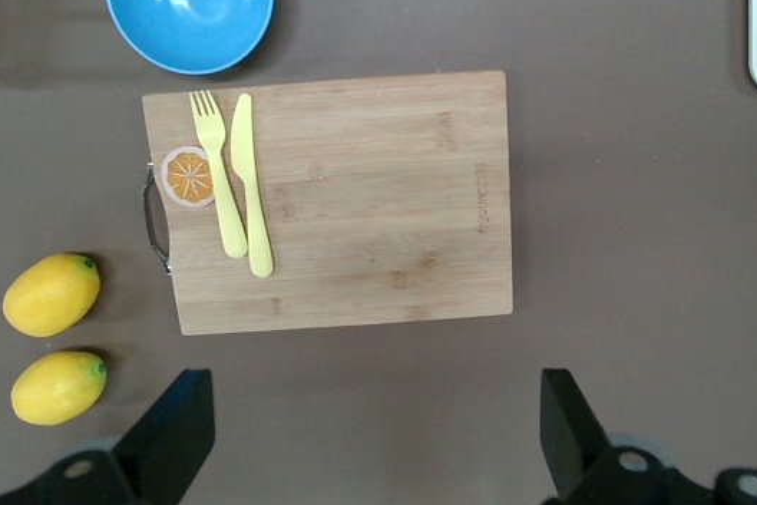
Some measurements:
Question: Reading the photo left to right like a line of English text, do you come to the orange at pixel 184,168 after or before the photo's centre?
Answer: before

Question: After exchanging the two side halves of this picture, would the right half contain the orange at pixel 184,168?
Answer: yes

